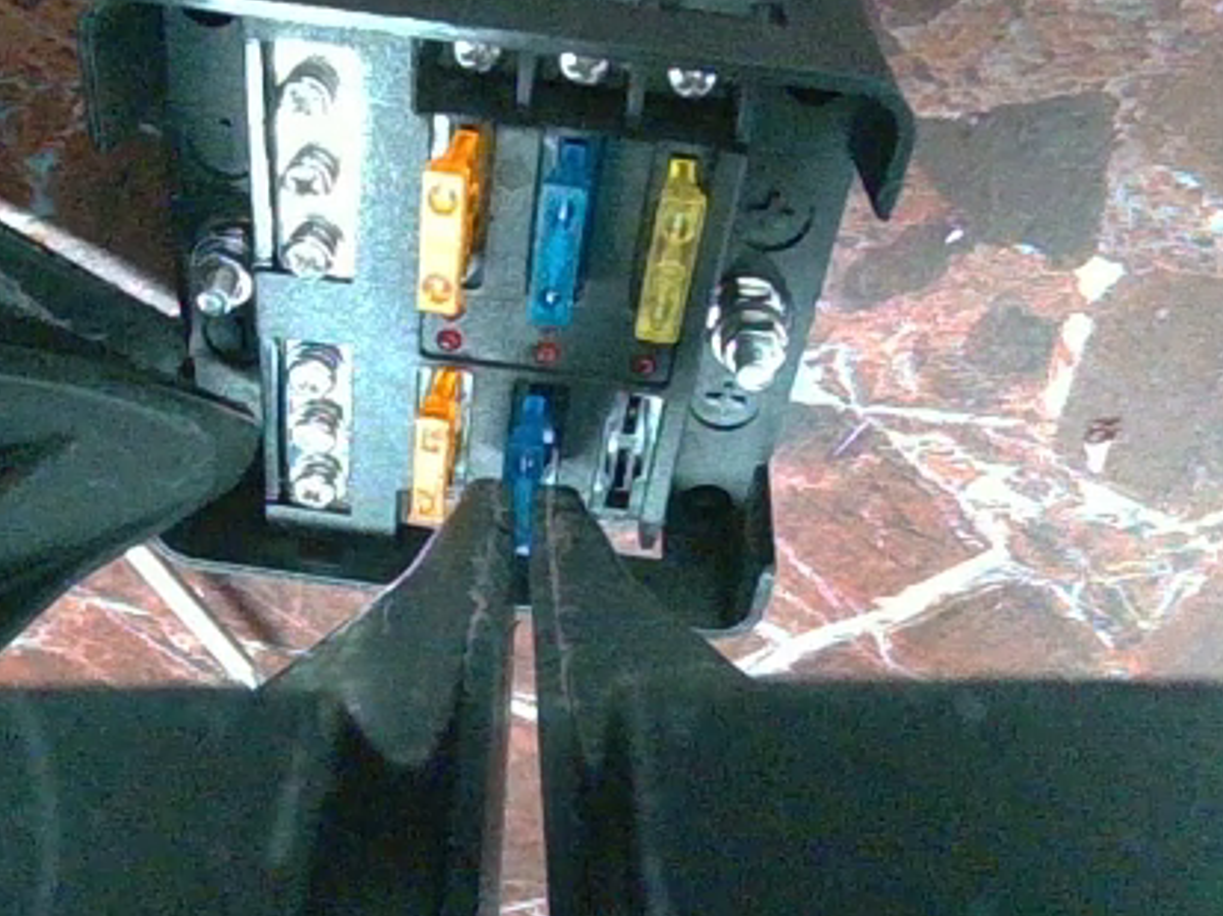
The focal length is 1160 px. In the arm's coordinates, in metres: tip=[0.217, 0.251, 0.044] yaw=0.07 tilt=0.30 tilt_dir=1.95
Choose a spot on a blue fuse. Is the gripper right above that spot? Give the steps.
Blue fuse: at (574, 163)
Spot straight below the gripper: (497, 457)
Gap right in the image: about 0.010 m
Gap up in the image: about 0.044 m
Image right, in the arm's axes = (cos(yaw), sin(yaw)) = (cos(0.07), sin(0.07)) = (0.998, 0.070)
Image up, in the arm's axes = (-sin(yaw), cos(yaw)) = (-0.070, 0.998)
Move = gap right * image right + gap up * image up = 0.010 * (0.998, 0.070) + 0.044 * (-0.070, 0.998) = (0.007, 0.045) m
Target = tip + move = (0.217, 0.251) + (0.007, 0.045) = (0.224, 0.296) m
Distance to move = sqrt(0.007^2 + 0.045^2) = 0.046 m
Lined up (within 0.02 m)? 0.046 >= 0.02, so no
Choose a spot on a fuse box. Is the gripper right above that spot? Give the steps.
Fuse box: at (509, 199)
Spot straight below the gripper: (497, 457)
Gap right in the image: about 0.003 m
Gap up in the image: about 0.039 m
Image right, in the arm's axes = (cos(yaw), sin(yaw)) = (cos(0.07), sin(0.07)) = (0.998, 0.070)
Image up, in the arm's axes = (-sin(yaw), cos(yaw)) = (-0.070, 0.998)
Move = gap right * image right + gap up * image up = 0.003 * (0.998, 0.070) + 0.039 * (-0.070, 0.998) = (0.000, 0.039) m
Target = tip + move = (0.217, 0.251) + (0.000, 0.039) = (0.217, 0.290) m
Distance to move = sqrt(0.000^2 + 0.039^2) = 0.039 m
Lined up (within 0.02 m)? 0.039 >= 0.02, so no
